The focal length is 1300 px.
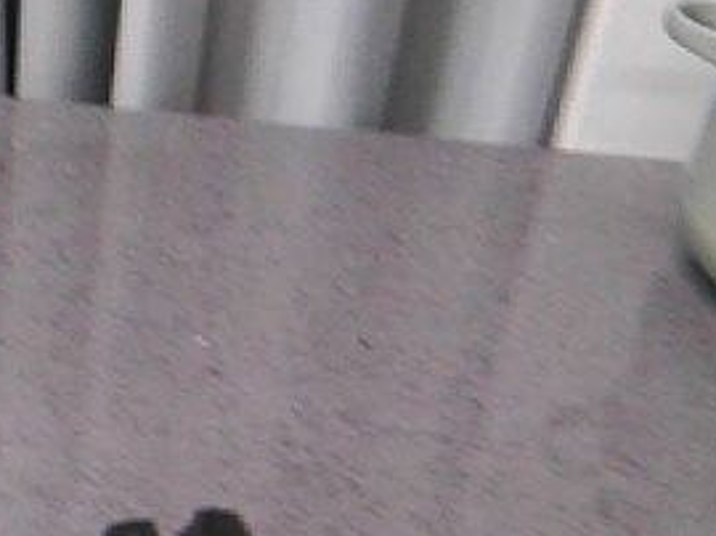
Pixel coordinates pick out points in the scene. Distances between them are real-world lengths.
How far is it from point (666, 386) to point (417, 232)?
5.65 inches

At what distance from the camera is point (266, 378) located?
20.00 inches

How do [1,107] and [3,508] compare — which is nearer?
[3,508]

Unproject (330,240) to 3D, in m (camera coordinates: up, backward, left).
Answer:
(0.013, -0.624, 0.013)

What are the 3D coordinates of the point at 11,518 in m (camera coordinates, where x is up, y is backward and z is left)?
(-0.080, -0.406, 0.109)

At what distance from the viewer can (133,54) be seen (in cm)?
72.3

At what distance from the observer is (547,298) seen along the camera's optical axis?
0.617 m

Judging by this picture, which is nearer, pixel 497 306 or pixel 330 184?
pixel 497 306

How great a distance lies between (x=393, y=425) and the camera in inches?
19.60

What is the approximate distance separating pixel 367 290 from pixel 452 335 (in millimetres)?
45

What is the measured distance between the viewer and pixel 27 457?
0.434 meters

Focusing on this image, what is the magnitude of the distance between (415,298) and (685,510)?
0.152 metres

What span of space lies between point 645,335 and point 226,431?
0.221 m

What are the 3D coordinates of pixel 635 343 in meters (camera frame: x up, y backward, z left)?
(-0.033, -0.595, -0.119)

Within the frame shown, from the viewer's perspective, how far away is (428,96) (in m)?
0.813

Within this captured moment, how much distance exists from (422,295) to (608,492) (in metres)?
0.137

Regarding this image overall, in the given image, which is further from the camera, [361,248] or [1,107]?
[1,107]

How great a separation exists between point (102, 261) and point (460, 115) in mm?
325

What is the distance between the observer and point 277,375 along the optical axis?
512 mm

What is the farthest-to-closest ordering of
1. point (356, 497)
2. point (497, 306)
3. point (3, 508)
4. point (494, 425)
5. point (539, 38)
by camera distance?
point (539, 38), point (497, 306), point (494, 425), point (356, 497), point (3, 508)

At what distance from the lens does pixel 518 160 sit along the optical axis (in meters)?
0.758

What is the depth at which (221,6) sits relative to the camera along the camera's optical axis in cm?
75.5

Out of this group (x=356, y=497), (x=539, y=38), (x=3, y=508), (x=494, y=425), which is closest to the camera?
(x=3, y=508)
